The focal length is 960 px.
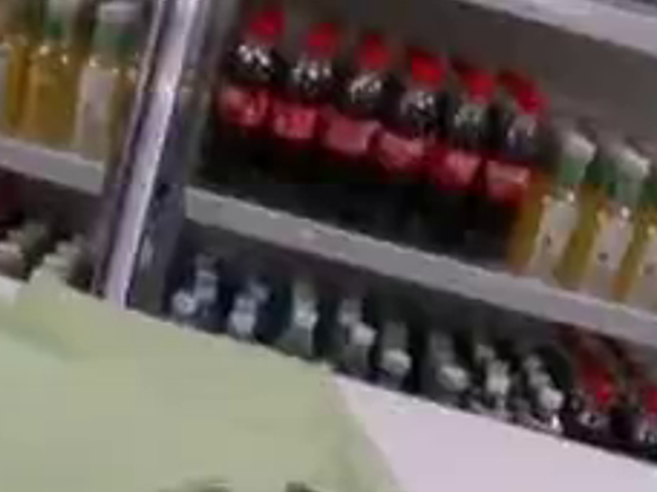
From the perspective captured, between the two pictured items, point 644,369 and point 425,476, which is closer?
point 425,476

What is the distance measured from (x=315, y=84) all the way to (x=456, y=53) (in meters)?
0.35

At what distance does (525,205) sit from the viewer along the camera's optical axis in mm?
1303

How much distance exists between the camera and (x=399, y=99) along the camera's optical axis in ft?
4.20

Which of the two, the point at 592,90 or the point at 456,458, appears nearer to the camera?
the point at 456,458

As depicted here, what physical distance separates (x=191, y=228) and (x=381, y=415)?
0.99 metres

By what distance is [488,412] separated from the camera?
130.7 cm

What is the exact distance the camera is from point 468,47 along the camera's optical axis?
1536 millimetres

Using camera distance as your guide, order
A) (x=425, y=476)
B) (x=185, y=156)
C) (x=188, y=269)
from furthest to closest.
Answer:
(x=188, y=269), (x=185, y=156), (x=425, y=476)

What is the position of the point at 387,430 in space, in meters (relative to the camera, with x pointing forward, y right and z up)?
(0.514, 0.031, -0.099)

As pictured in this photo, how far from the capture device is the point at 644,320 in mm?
1291

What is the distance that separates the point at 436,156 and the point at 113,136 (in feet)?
1.39

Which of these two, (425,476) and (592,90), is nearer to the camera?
(425,476)

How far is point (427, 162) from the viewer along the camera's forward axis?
50.41 inches

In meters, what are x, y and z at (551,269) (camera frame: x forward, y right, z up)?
(1.307, 0.294, -0.033)

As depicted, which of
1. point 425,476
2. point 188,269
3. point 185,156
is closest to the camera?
point 425,476

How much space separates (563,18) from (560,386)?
1.686 feet

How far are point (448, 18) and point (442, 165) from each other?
1.118 ft

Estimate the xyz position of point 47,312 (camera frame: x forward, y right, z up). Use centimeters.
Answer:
(52.2, -15.8, -3.7)

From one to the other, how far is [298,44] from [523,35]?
0.41m

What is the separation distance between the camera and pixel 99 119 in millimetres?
1252

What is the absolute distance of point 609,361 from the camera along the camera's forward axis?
1.45 metres

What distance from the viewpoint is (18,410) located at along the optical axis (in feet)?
1.36
